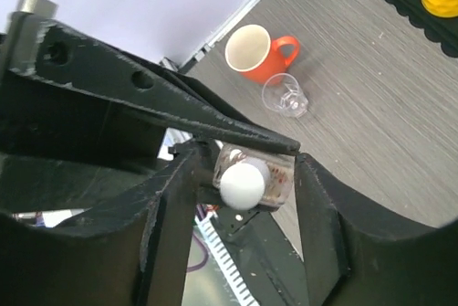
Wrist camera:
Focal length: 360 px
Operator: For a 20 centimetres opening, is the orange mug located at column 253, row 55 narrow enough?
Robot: Yep
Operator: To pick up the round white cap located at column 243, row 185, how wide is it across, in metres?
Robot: ~0.02 metres
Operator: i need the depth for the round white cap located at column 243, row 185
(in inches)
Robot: ~5 inches
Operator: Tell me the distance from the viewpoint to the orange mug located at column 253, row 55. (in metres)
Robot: ~0.61 metres
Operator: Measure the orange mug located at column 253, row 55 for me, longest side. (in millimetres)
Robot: ~115 millimetres
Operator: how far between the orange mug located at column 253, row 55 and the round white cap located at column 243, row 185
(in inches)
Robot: ~19 inches
